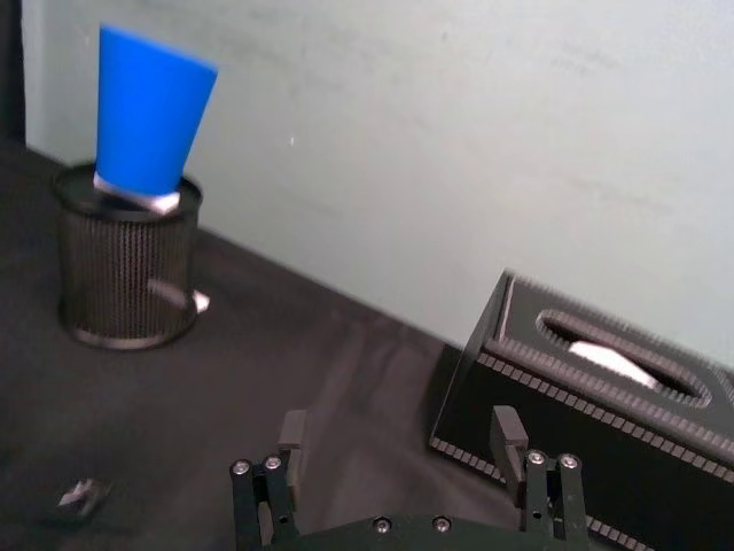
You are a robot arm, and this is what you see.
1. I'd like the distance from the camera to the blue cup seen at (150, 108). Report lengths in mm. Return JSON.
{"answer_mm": 240}
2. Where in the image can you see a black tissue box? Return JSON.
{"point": [596, 389]}
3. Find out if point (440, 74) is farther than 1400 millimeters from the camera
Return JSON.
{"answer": false}
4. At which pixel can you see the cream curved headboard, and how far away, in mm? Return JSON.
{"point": null, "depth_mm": null}
